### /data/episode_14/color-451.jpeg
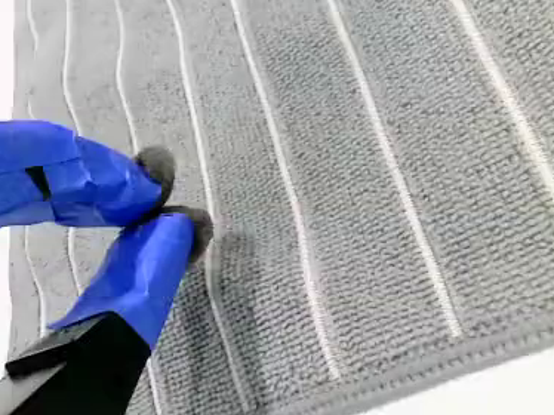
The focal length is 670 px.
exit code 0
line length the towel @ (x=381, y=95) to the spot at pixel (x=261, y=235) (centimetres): 4.1
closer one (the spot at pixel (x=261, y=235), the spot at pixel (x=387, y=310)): spot at pixel (x=387, y=310)
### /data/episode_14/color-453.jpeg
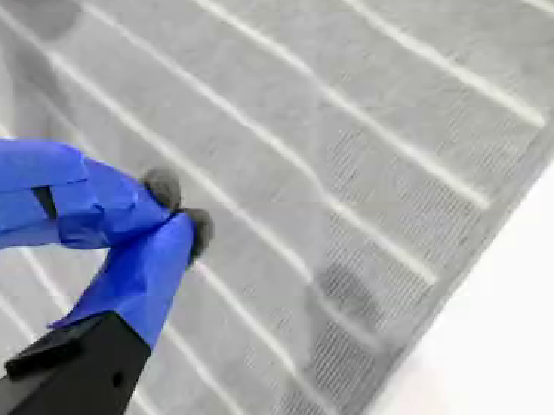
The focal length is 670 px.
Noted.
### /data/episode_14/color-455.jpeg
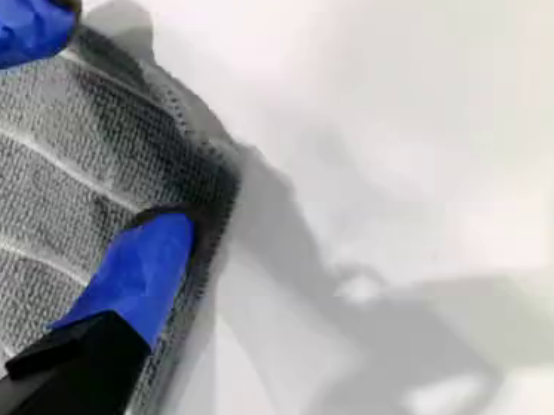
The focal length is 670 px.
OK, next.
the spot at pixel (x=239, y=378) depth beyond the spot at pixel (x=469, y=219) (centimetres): 2.9
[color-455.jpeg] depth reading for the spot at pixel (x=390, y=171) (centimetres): 14.2
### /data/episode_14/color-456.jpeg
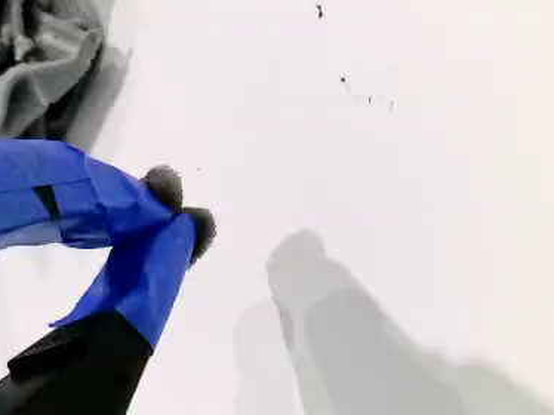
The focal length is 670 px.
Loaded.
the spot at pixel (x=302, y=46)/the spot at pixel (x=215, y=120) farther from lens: spot at pixel (x=215, y=120)
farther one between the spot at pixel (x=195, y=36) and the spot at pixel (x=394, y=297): spot at pixel (x=195, y=36)
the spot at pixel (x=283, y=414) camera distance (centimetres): 14.8
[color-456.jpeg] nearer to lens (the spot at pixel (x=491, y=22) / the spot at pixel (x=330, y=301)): spot at pixel (x=491, y=22)
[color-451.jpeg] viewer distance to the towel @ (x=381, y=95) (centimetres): 14.4
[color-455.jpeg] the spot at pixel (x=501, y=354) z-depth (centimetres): 14.7
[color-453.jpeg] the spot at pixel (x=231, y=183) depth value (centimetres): 22.9
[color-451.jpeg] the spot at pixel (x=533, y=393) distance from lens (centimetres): 11.4
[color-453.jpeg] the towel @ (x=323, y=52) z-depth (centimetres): 21.5
